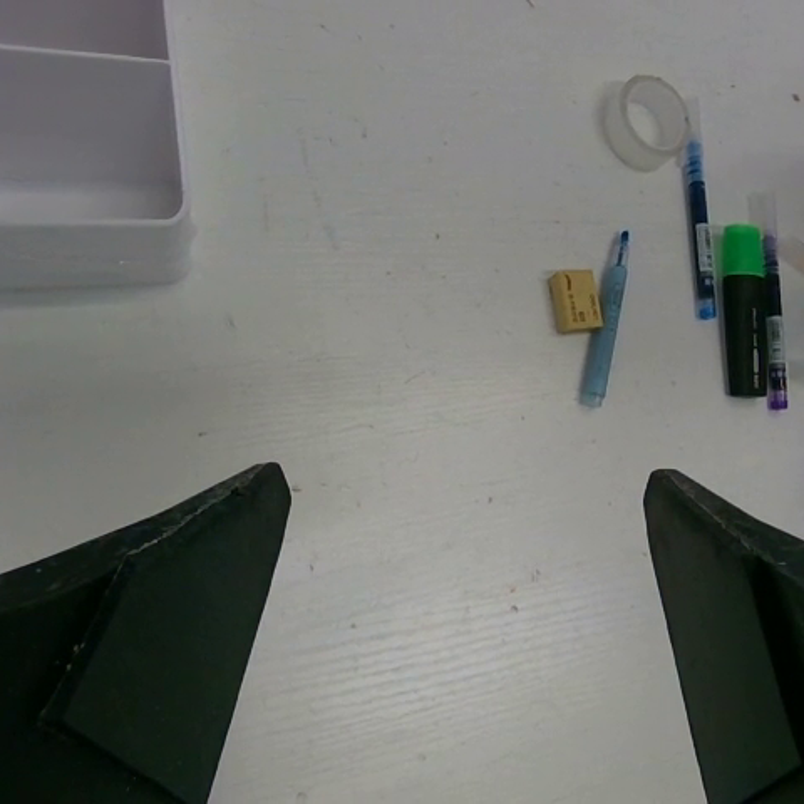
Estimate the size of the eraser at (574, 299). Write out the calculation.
Physical size ≈ 3.3 cm
Opposite edges: (570, 271), (580, 331)
Size in pixels = √((580 − 570)² + (331 − 271)²) = 61 px
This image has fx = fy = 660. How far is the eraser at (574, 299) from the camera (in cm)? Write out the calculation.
Distance = focal length × physical size / size in pixels = 660 × 3.3 / 61 = 35.7 cm
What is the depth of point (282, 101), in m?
0.322
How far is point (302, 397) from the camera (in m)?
0.306
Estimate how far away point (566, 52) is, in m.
0.388
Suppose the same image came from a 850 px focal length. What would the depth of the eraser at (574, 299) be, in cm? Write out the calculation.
Distance = focal length × physical size / size in pixels = 850 × 3.3 / 61 = 46.0 cm
